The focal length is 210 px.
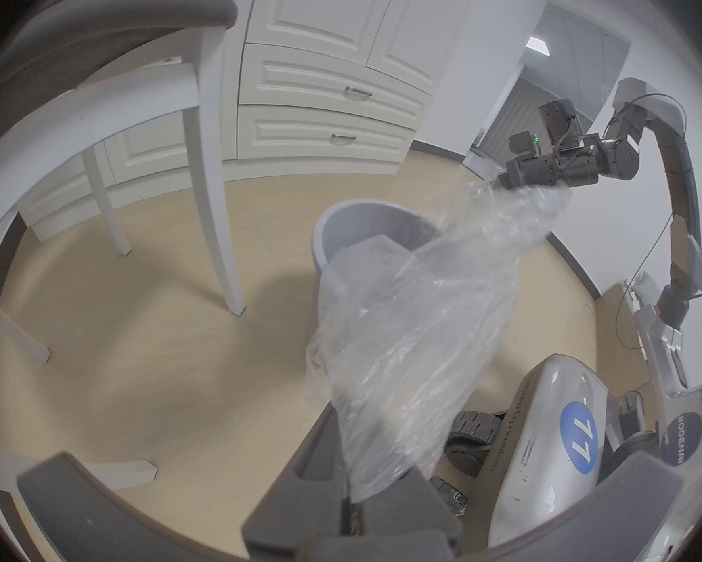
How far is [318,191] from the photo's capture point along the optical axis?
0.740 meters

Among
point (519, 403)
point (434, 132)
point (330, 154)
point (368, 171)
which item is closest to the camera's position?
point (519, 403)

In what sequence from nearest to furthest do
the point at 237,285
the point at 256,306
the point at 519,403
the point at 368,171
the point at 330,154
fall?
the point at 519,403 → the point at 237,285 → the point at 256,306 → the point at 330,154 → the point at 368,171

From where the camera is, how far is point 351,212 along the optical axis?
28.2 centimetres

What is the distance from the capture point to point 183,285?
0.373 meters

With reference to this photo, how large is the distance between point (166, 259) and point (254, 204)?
0.307 m

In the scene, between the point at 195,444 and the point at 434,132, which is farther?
the point at 434,132

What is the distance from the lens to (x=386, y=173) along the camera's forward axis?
1.024m

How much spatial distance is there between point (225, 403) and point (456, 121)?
2471mm

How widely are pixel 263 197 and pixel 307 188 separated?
17.4 centimetres

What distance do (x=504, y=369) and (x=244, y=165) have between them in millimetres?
1044

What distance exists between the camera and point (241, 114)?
18.98 inches

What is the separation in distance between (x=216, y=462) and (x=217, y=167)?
397mm

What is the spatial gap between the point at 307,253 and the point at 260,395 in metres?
0.351

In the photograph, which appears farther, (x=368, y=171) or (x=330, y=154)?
(x=368, y=171)

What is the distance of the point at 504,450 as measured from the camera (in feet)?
0.517

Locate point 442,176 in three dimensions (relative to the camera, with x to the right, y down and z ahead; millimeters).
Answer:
(668, -773, 1382)

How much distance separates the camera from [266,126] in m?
0.557

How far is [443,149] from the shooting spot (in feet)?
5.965

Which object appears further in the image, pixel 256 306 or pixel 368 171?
pixel 368 171

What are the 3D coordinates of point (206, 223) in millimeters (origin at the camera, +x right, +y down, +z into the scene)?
(-173, -71, 216)

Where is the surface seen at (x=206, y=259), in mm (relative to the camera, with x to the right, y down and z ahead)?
(-337, -54, 430)

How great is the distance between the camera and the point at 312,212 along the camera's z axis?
0.642 m
